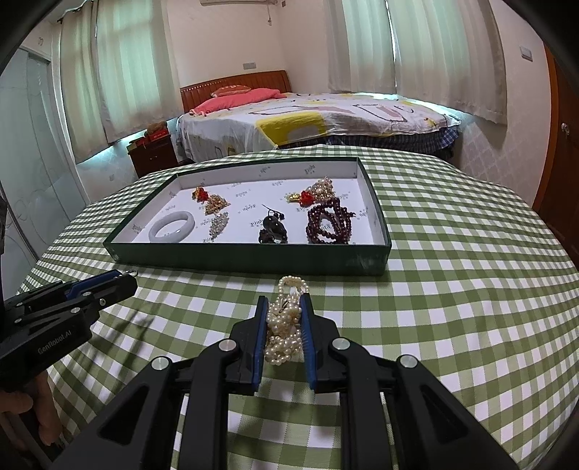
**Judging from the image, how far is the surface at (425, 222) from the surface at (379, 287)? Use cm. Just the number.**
12.3

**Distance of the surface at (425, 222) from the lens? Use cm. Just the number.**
22.4

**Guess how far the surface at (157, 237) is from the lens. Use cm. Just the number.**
27.0

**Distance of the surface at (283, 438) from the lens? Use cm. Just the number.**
9.4

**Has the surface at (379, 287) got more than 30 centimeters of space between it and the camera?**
No.

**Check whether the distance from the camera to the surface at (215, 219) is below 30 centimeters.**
Yes.

